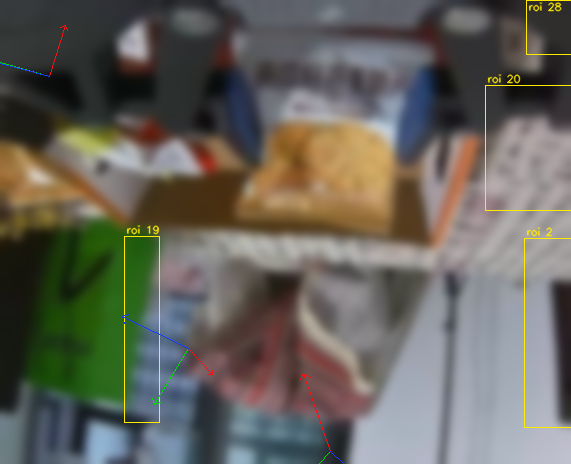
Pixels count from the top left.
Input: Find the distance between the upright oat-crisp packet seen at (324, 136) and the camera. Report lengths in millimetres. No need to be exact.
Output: approximately 146 millimetres
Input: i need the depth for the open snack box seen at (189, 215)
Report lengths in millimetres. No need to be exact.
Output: approximately 486 millimetres
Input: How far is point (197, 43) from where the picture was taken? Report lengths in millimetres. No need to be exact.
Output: approximately 70 millimetres
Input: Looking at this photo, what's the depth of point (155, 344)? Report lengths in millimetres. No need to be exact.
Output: approximately 3754 millimetres
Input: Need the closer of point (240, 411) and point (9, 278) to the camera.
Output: point (9, 278)
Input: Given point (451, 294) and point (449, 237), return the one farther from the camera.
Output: point (451, 294)
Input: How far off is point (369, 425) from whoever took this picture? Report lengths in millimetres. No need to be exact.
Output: approximately 1755 millimetres
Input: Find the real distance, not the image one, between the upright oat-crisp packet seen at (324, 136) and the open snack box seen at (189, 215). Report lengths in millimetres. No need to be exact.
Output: approximately 359 millimetres
